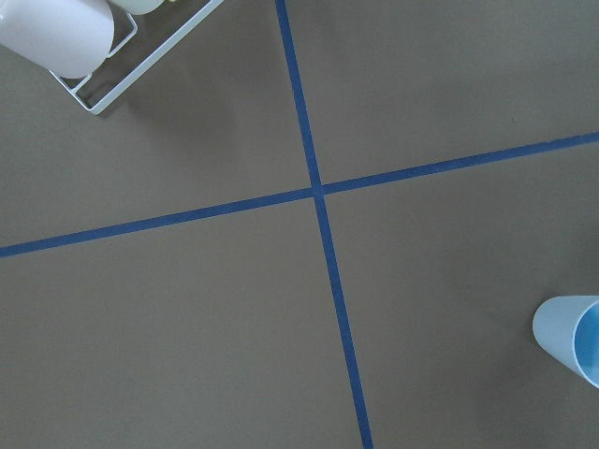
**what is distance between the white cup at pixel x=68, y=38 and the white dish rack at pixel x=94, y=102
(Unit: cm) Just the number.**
11.6

